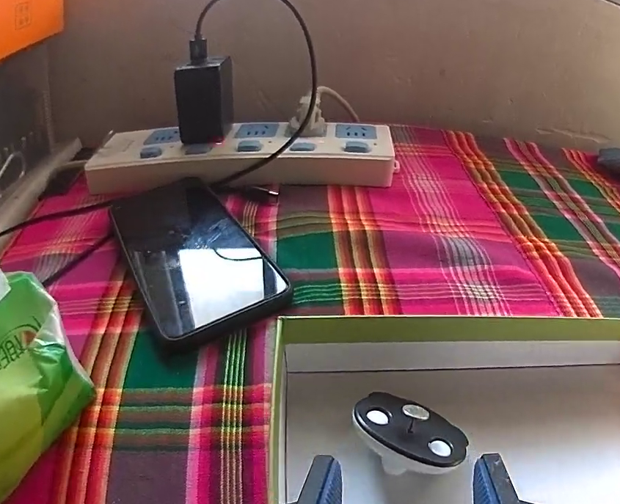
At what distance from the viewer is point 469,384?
19.3cm

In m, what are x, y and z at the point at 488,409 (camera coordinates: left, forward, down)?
(-0.079, 0.182, 0.070)

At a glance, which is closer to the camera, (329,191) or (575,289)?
(575,289)

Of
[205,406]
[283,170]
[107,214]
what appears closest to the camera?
[205,406]

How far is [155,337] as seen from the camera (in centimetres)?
22.4

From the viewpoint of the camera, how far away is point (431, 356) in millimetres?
194

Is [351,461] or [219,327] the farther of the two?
[219,327]

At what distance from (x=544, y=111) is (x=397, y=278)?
365mm

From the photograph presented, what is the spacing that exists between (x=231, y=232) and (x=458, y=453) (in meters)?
0.19

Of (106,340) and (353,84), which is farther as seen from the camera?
(353,84)

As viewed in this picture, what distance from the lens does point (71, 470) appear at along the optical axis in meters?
0.16

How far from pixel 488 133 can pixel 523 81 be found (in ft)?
0.26

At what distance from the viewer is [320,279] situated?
10.06 inches

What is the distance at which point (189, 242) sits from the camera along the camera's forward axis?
0.28 metres

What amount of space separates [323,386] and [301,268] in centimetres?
8.7

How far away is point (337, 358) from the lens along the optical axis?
195 mm

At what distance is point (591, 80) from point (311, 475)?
0.55 metres

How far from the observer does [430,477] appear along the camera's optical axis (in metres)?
0.16

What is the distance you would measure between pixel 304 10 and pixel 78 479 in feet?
1.46

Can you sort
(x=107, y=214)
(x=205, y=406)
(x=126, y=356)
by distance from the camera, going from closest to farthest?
(x=205, y=406) → (x=126, y=356) → (x=107, y=214)

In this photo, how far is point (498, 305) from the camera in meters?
0.24

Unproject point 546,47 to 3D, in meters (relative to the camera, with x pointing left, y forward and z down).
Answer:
(-0.248, 0.431, -0.250)

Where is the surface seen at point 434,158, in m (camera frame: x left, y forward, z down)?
(-0.111, 0.405, -0.090)
